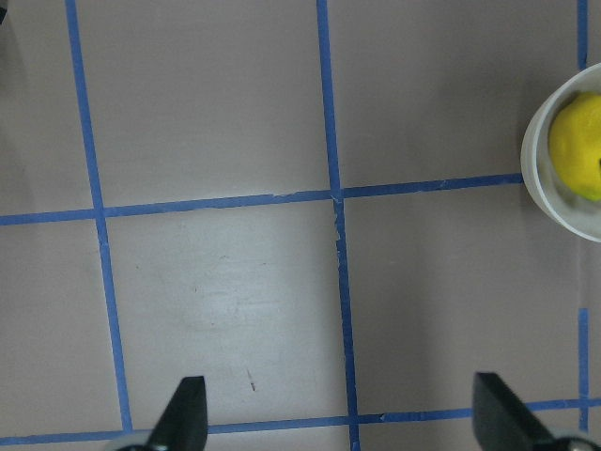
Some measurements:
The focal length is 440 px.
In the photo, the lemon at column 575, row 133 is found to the right of the gripper.
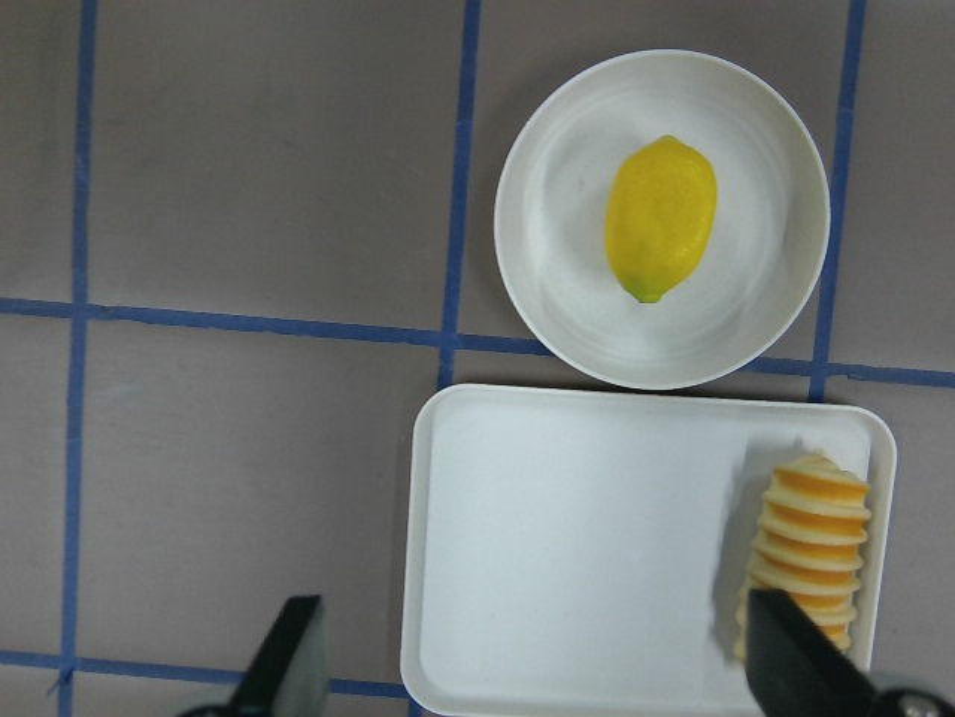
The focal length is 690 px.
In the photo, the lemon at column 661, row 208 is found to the right of the gripper.
